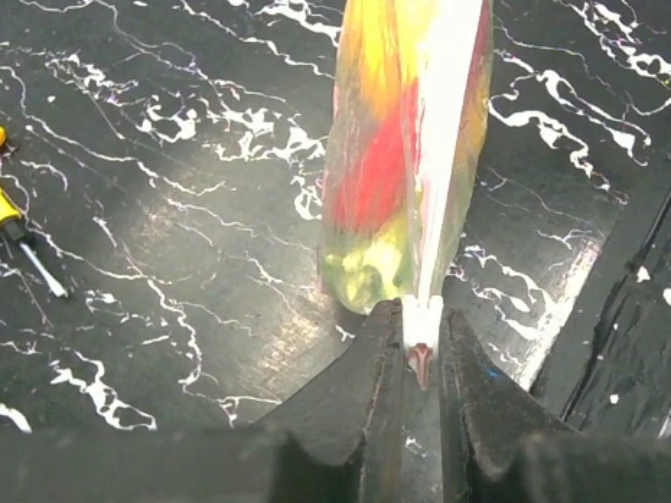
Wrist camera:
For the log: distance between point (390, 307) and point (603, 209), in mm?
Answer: 379 mm
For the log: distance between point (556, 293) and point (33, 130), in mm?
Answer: 402 mm
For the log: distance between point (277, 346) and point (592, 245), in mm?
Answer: 242 mm
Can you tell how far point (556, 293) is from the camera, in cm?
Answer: 44.1 cm
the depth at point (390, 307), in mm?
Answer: 135 mm
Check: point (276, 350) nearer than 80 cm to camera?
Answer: Yep
